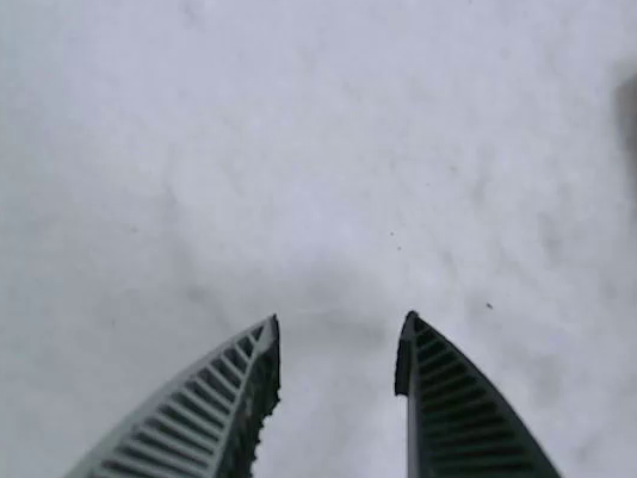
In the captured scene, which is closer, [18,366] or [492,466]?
[492,466]

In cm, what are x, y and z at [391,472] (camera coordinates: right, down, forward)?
(1.9, 6.0, 14.0)

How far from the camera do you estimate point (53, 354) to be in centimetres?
14.8

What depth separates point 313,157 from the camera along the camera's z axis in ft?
0.465

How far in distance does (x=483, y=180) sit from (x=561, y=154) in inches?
0.78

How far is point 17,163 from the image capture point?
0.149 m

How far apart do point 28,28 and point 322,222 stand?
0.098m

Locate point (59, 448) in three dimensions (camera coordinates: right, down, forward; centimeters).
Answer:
(-7.1, 5.8, 14.8)

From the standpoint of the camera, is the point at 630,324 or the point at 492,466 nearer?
the point at 492,466

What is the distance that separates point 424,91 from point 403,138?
1.3cm

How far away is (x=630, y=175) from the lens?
135mm

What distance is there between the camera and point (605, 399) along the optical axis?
0.444 feet

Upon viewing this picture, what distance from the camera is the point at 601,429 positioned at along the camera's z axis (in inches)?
5.33

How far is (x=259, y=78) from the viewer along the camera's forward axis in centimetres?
14.3

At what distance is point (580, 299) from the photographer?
13.6 centimetres

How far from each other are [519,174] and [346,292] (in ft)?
0.174

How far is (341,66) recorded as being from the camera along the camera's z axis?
141 millimetres

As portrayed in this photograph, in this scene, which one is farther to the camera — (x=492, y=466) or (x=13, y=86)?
(x=13, y=86)

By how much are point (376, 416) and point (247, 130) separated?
0.270 feet

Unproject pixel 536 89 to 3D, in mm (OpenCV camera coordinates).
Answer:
(55, -38, 137)
